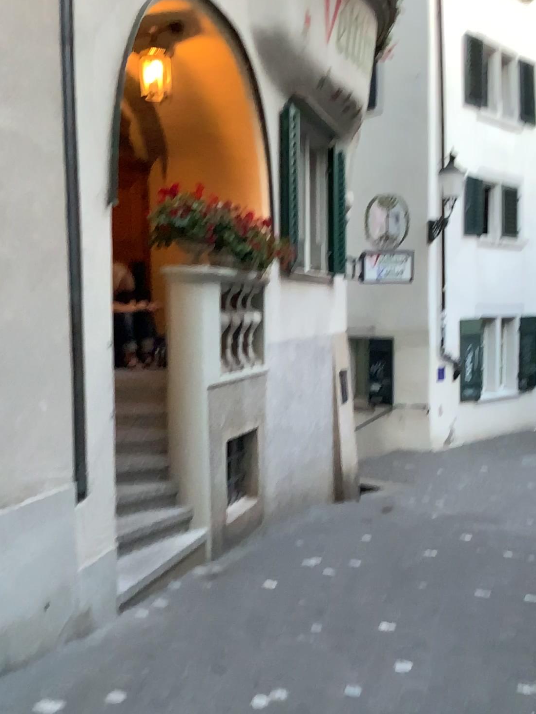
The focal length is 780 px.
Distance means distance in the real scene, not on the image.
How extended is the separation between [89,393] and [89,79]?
1.71m

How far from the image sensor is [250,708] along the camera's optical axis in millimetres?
3368

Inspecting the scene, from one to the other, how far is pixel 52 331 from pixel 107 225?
2.80 feet

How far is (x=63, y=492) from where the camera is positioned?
4.06 metres

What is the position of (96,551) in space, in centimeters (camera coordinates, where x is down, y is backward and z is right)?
(109, -438, -96)

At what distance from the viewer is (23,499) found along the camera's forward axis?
12.2 feet

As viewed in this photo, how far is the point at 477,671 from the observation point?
156 inches

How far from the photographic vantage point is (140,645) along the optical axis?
4.06 metres

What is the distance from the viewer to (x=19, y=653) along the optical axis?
12.0 feet

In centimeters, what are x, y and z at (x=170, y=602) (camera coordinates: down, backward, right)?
(151, -478, -60)

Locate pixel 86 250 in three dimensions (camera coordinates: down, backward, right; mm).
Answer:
(-569, -4198, -978)

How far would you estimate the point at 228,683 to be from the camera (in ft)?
12.0

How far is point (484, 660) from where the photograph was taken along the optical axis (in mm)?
4072

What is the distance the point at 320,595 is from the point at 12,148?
315 centimetres

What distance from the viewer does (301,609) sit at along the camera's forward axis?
15.3 feet
